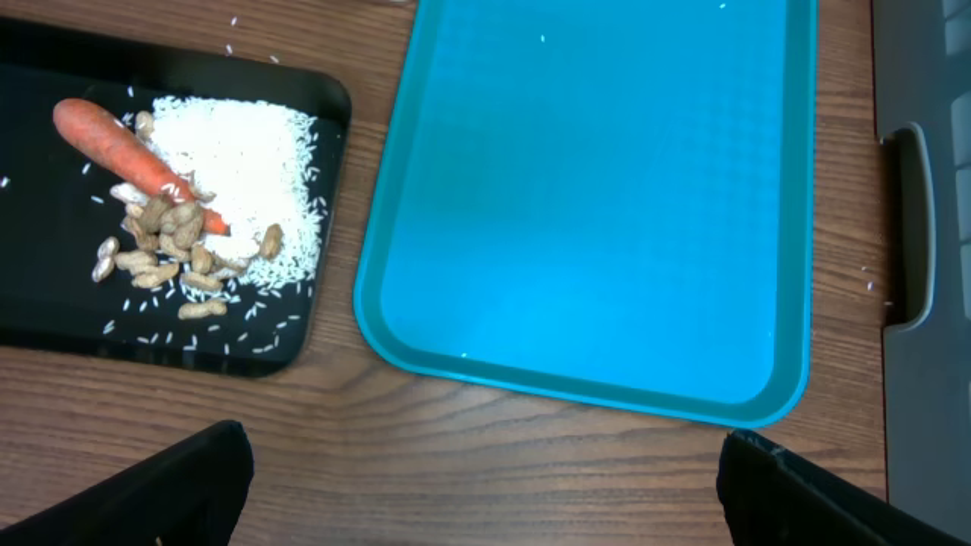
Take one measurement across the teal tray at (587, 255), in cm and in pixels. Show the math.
True span ≈ 30.5 cm
Edges: (374, 205), (811, 214)
Span in pixels = √((811 - 374)² + (214 - 205)²) = 437 px
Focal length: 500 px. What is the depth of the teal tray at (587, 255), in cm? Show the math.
Depth = focal length × true span / span in pixels = 500 × 30.5 / 437 = 34.9 cm
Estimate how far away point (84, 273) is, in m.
0.298
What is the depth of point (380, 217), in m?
0.316
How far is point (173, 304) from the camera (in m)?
0.300
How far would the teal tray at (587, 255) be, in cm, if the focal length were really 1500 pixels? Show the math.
Depth = focal length × true span / span in pixels = 1500 × 30.5 / 437 = 104.7 cm
